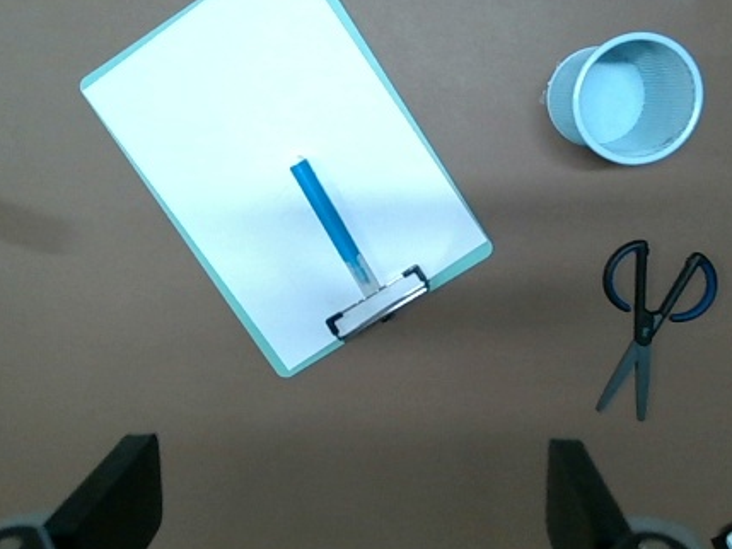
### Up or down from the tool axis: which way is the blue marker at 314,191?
up

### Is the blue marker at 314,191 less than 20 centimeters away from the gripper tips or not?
no

